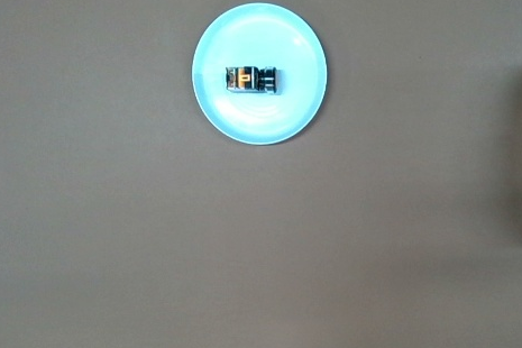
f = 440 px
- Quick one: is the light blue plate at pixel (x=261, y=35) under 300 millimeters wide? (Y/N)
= Y
